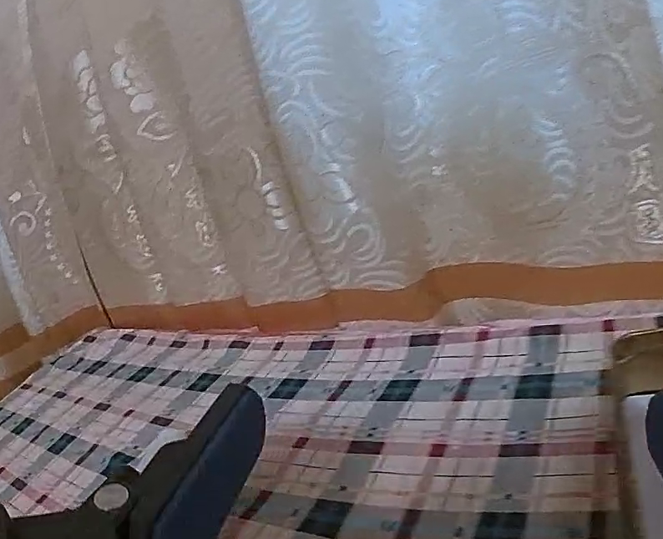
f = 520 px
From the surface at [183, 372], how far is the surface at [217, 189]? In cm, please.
15.5cm
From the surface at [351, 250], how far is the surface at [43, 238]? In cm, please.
40.4cm
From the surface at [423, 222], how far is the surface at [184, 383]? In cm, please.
23.2cm
